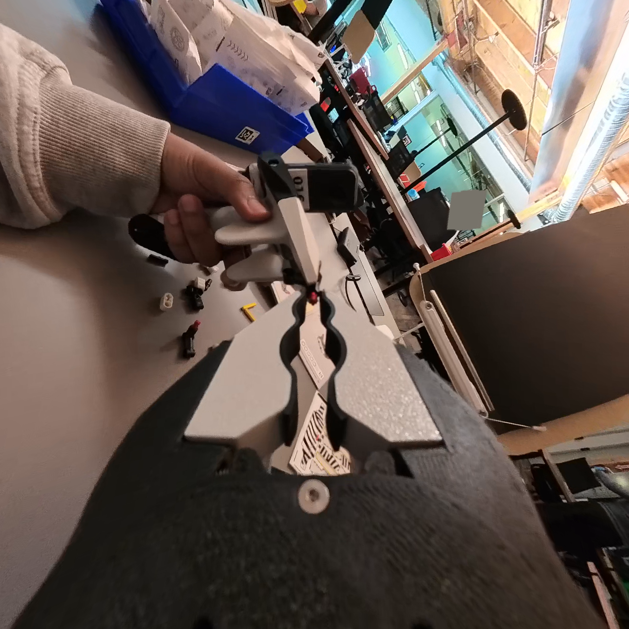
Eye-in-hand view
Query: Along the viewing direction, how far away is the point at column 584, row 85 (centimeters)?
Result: About 286.4 cm.
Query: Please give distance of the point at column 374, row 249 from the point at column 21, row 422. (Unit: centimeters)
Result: About 370.1 cm.
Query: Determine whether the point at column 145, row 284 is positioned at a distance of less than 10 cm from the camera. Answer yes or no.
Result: No.
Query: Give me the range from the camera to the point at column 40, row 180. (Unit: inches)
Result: About 6.5 in.
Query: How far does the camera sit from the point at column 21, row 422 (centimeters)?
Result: About 14.7 cm.
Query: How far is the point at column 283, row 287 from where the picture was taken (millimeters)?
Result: About 374 mm.
